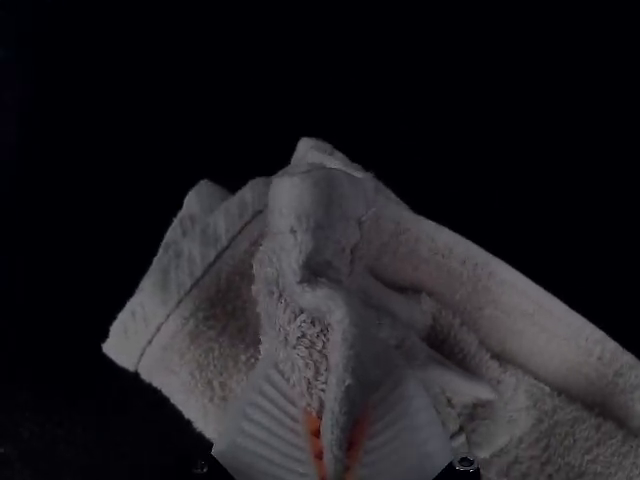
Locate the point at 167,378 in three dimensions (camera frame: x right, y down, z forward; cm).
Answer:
(-4.9, 4.0, 16.1)

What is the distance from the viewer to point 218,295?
165mm

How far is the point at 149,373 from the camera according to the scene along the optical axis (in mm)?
161

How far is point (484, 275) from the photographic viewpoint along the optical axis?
0.18m

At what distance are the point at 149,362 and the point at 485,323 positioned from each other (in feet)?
0.36

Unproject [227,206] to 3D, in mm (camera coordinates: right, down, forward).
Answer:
(-33, -14, 179)

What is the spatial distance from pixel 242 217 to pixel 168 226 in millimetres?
43

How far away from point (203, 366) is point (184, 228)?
0.05m

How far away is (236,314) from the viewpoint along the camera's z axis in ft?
0.55

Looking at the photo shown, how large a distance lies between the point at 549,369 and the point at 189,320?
122mm

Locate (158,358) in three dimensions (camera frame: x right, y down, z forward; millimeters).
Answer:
(-52, 33, 160)

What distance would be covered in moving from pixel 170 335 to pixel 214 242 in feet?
0.11

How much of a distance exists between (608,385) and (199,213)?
0.15 m

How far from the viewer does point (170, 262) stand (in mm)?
165

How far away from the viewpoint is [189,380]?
0.16 m

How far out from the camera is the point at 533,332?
0.575 ft

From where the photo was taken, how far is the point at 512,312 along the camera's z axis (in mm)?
177

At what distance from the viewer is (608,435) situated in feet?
0.55
